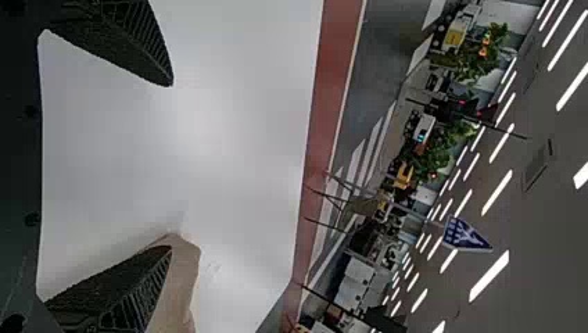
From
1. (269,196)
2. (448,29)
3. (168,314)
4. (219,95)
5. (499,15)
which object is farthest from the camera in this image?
(499,15)

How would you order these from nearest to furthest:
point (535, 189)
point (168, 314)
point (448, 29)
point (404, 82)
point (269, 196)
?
point (168, 314)
point (269, 196)
point (535, 189)
point (404, 82)
point (448, 29)

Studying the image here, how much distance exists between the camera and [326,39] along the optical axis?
2473mm

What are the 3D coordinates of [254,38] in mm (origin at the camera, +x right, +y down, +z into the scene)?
(-48, -155, 364)

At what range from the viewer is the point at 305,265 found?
4.833m

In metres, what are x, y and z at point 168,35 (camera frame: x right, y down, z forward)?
(-0.110, -0.114, 0.262)

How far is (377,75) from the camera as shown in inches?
164.54

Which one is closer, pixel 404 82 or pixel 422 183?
pixel 404 82

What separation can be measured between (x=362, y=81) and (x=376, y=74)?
54.4cm

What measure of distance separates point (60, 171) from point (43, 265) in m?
0.087

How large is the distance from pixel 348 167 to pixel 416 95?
3591 mm

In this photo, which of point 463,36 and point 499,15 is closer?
point 463,36

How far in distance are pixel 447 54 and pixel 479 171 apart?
303.8 cm

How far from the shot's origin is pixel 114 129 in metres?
0.255

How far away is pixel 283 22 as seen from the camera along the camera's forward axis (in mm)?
401

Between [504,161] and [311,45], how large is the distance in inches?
290.41

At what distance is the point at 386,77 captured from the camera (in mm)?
4590

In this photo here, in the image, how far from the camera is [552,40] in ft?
22.146

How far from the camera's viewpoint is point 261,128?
465 millimetres

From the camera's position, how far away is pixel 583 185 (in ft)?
11.500

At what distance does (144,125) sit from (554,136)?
6151 millimetres

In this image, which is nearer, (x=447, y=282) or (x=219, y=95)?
(x=219, y=95)

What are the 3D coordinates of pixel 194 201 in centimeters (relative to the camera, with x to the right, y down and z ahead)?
(-13.0, 4.8, 39.2)
